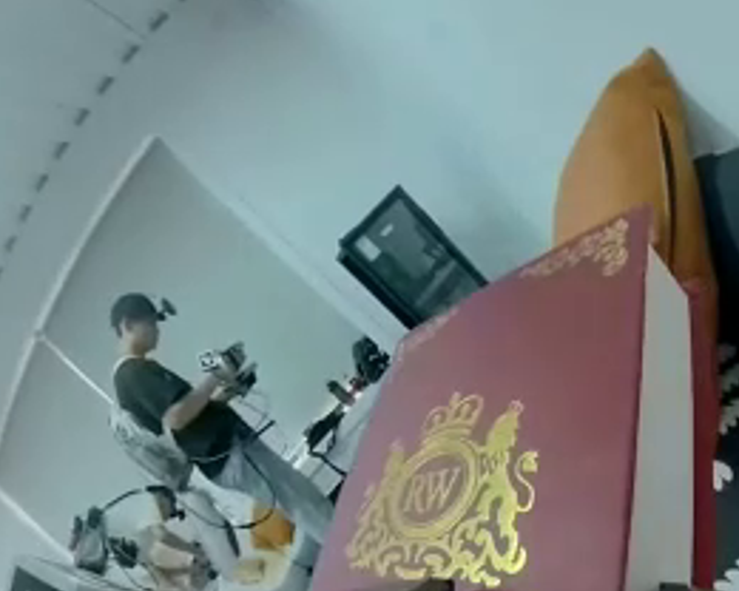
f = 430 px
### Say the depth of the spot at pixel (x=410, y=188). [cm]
243.2 centimeters.

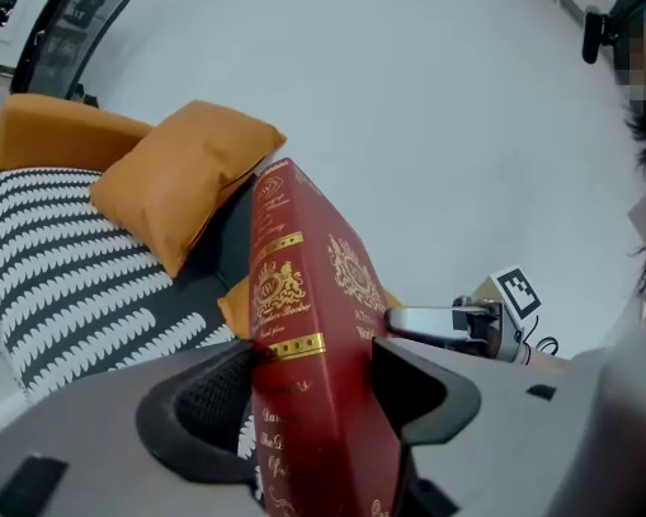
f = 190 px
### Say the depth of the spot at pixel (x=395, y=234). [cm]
54.9 centimeters.

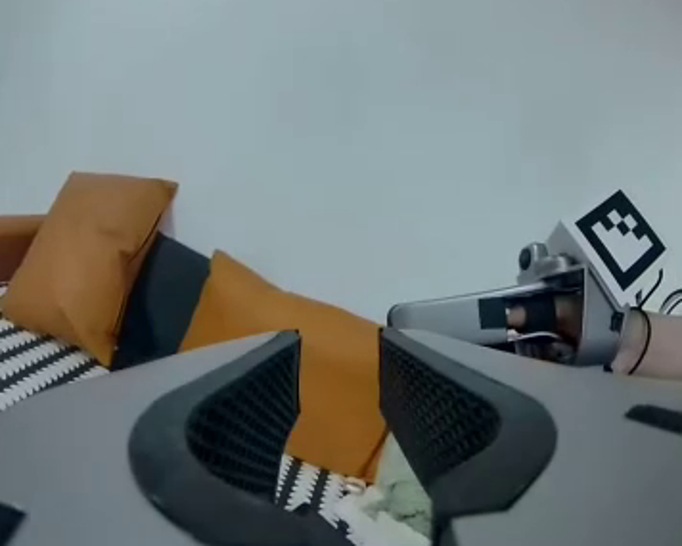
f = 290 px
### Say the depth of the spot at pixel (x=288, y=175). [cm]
72.9 centimeters.

